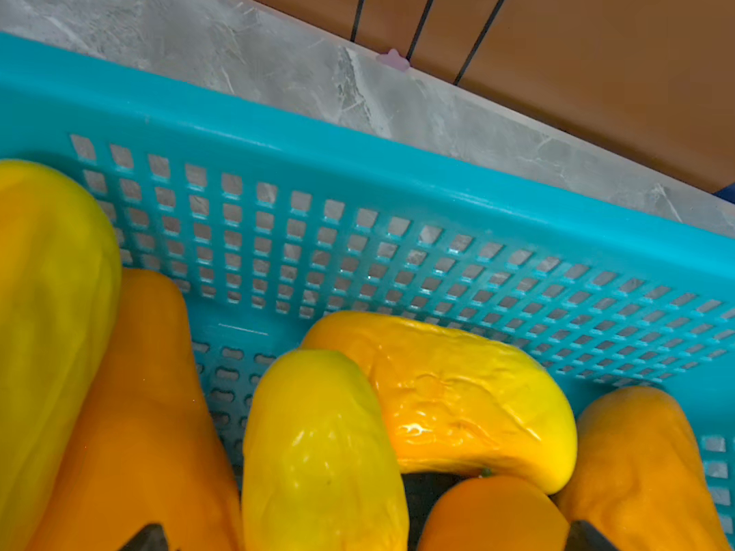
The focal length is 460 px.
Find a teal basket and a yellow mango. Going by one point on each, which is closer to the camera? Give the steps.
Teal basket: pixel (299, 219), depth ≈ 14.8 cm
Yellow mango: pixel (322, 478), depth ≈ 12.0 cm
Compare the depths: 12.0 < 14.8
Closer to the camera: yellow mango
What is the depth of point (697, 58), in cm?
24.6
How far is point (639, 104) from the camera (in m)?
0.282
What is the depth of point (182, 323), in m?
0.173
